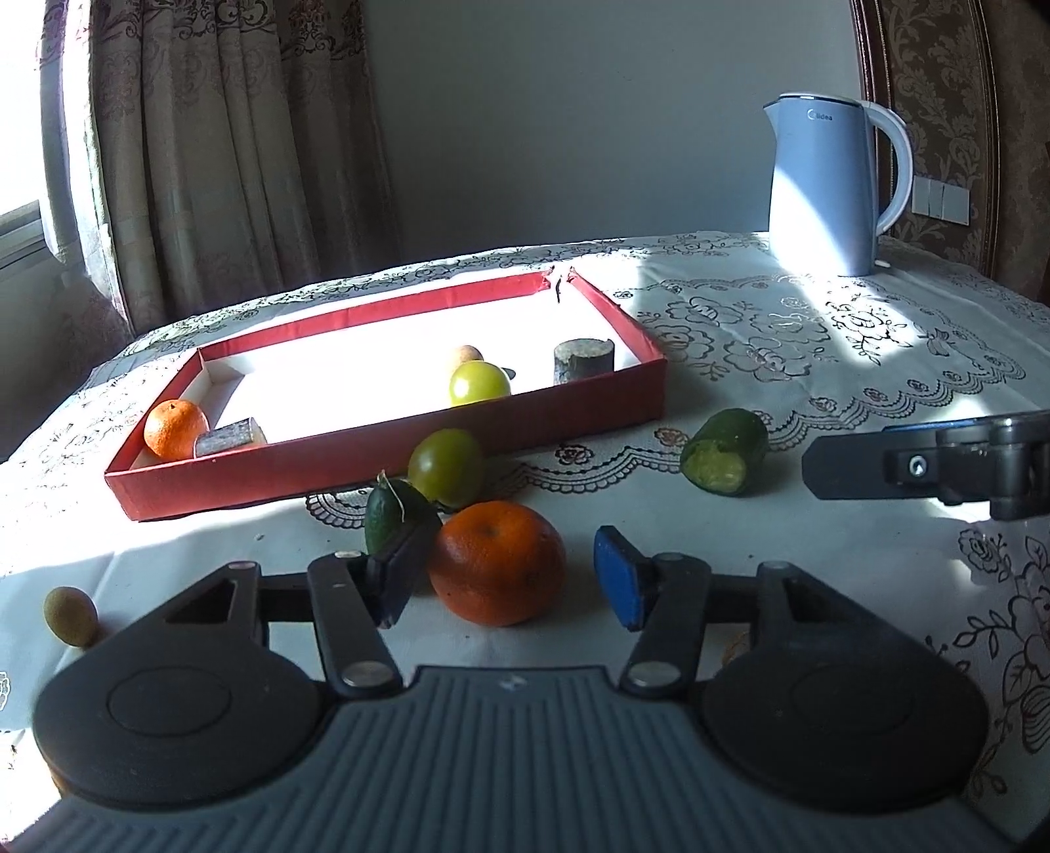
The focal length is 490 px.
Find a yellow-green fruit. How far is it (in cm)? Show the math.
Position in the image: (480, 384)
Endpoints: (449, 386), (506, 375)
Apparent size = sqrt((506 - 449)**2 + (386 - 375)**2) = 58 px
Actual size ~ 3.0 cm
Depth = focal length * actual size / apparent size = 490 * 3.0 / 58 = 25.3 cm
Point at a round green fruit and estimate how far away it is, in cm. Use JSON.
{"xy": [446, 466], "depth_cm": 19.8}
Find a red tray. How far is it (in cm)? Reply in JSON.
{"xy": [394, 453], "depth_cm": 22.5}
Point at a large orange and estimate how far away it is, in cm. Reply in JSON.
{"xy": [497, 561], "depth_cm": 14.1}
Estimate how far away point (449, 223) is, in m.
1.266
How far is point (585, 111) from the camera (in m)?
1.079
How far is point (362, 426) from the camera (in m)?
0.214
